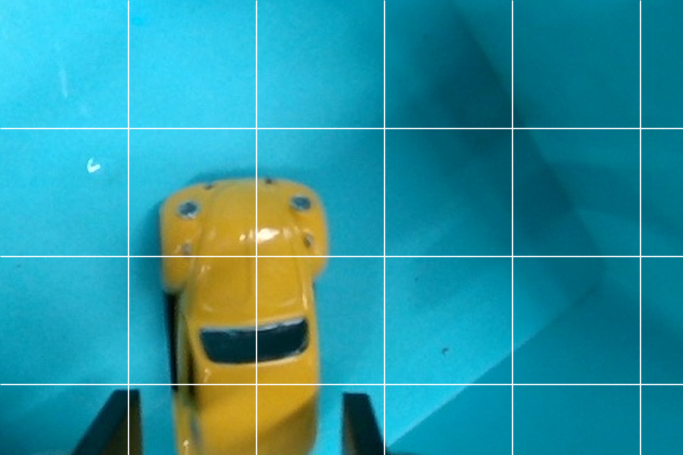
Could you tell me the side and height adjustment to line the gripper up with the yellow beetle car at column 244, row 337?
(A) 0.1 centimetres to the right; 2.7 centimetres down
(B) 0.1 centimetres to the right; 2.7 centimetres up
(B) 0.1 centimetres to the right; 2.7 centimetres up
